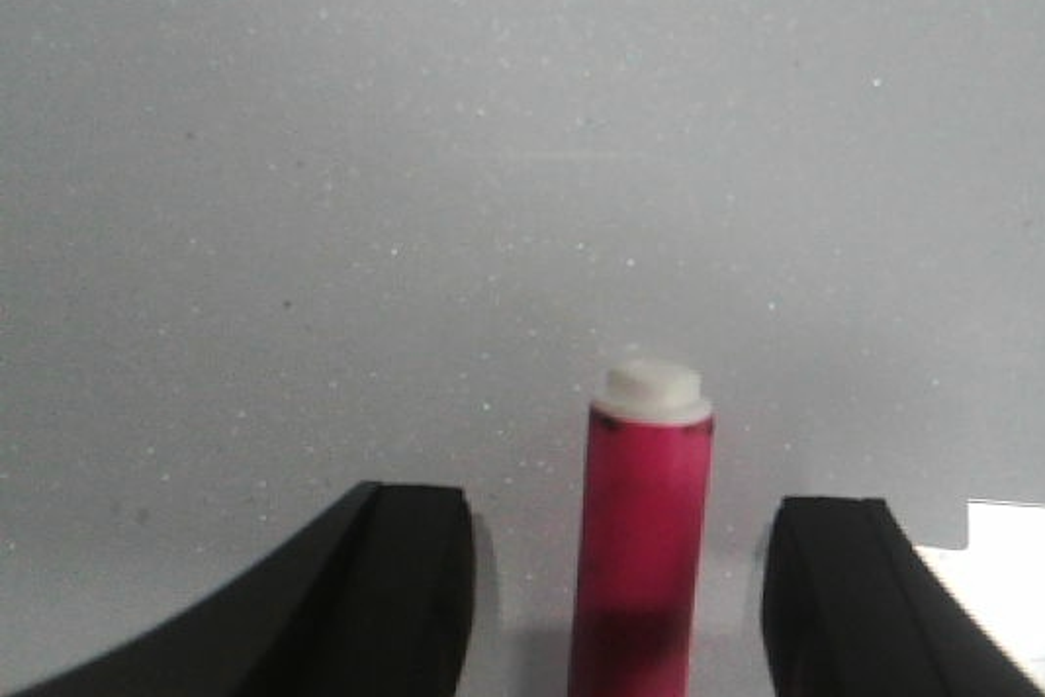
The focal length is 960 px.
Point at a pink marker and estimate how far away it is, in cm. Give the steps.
Pixel: (650, 431)
Edges: (578, 599), (691, 610)
Apparent size = sqrt((691 - 578)^2 + (610 - 599)^2) = 114 px
Actual size: about 1.5 cm
Distance from the camera = focal length * actual size / apparent size = 960 * 1.5 / 114 = 12.6 cm
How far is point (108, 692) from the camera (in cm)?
7.1
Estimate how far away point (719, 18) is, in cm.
12.6
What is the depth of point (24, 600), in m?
0.13
